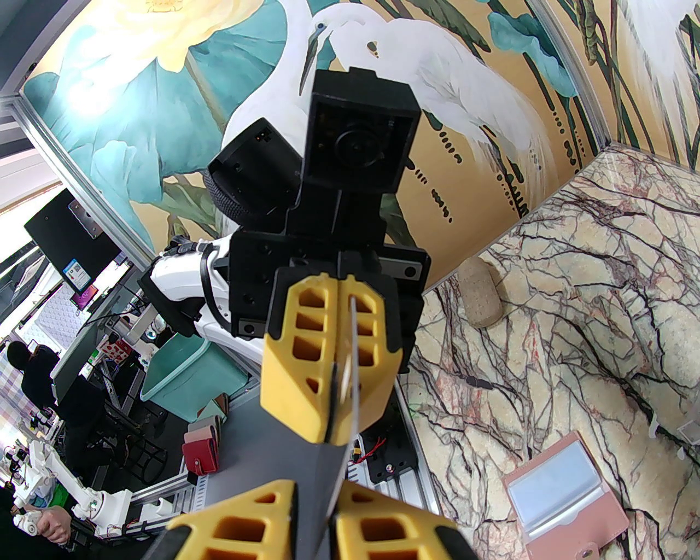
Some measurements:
Check if pixel 442,474 is closer to camera than pixel 248,473. -> yep
I'd like the distance from the camera to pixel 57,127. -> roughly 56.1 cm
pixel 334,221 vs pixel 484,366, which is further away -> pixel 484,366
